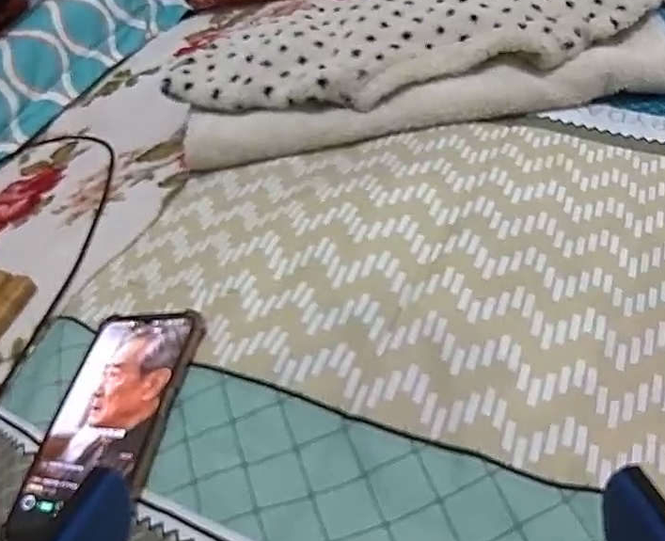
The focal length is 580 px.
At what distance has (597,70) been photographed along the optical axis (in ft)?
1.370

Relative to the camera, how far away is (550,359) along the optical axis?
273mm

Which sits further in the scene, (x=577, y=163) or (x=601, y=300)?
(x=577, y=163)

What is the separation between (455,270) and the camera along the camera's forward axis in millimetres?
321

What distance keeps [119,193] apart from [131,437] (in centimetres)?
27.0

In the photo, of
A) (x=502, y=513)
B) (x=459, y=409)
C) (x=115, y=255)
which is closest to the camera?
(x=502, y=513)

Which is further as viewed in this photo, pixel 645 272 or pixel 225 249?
pixel 225 249

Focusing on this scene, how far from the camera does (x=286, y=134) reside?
0.445 meters

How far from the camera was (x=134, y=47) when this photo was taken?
75.8 cm

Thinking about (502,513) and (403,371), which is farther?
(403,371)

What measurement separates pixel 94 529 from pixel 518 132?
0.405m

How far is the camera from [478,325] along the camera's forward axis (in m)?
0.292

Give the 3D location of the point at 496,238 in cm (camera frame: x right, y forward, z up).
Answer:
(9.7, 33.5, 2.0)

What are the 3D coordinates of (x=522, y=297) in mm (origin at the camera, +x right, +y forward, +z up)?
(102, 301, -14)

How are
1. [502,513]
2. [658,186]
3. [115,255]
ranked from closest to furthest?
[502,513] → [658,186] → [115,255]

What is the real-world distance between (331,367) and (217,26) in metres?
0.628

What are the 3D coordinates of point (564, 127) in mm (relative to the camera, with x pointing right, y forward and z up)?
(177, 413, 113)

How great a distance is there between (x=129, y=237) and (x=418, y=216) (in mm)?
219

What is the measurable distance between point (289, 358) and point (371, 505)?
3.64 inches

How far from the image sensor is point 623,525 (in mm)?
88

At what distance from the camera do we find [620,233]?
12.87 inches

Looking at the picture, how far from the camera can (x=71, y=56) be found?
0.683 metres
